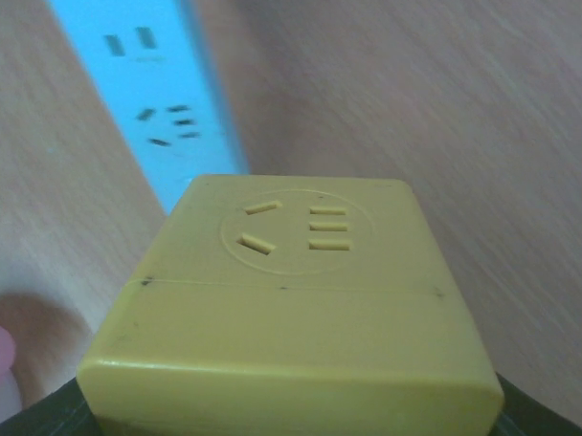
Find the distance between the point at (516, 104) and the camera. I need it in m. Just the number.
0.277
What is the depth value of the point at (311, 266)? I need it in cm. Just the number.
6.6
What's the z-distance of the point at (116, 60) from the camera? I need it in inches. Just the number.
5.4
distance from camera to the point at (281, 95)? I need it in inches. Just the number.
10.4
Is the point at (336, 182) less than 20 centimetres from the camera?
Yes
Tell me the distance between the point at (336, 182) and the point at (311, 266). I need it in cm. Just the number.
3.4
